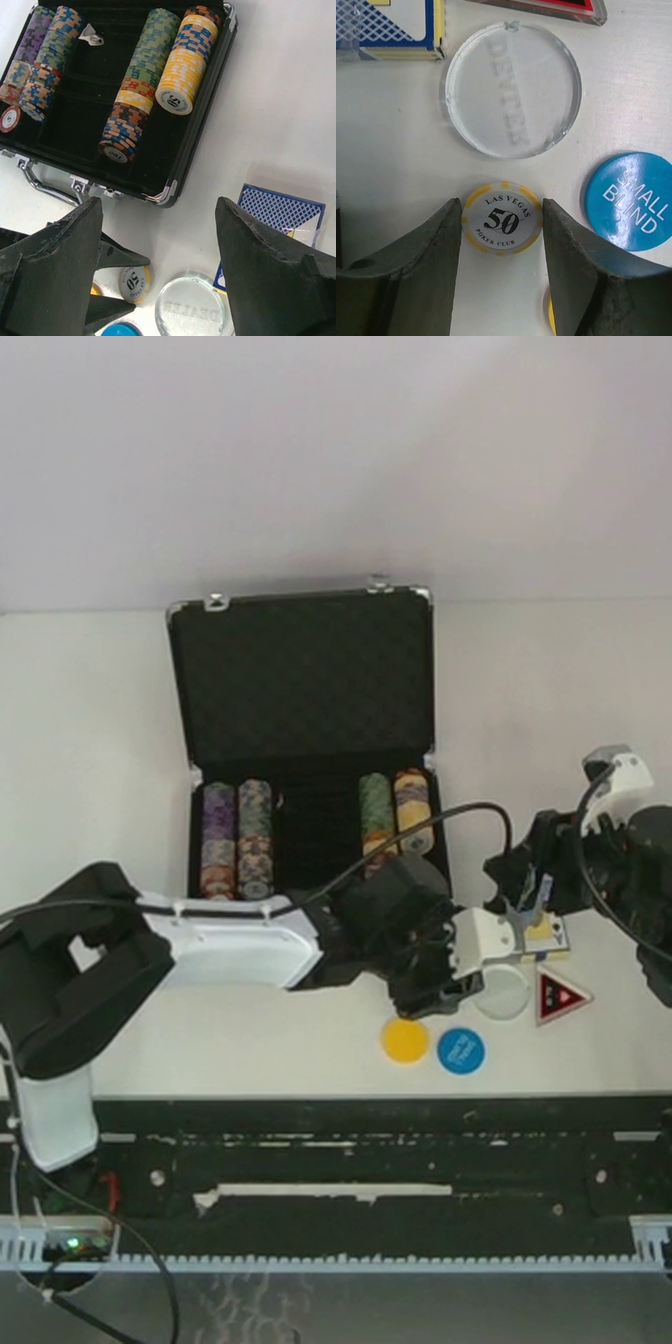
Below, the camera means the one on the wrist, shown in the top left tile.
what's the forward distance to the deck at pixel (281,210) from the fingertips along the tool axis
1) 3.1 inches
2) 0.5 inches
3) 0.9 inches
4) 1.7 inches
4) 1.7 inches
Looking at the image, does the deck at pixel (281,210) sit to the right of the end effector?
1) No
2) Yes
2) Yes
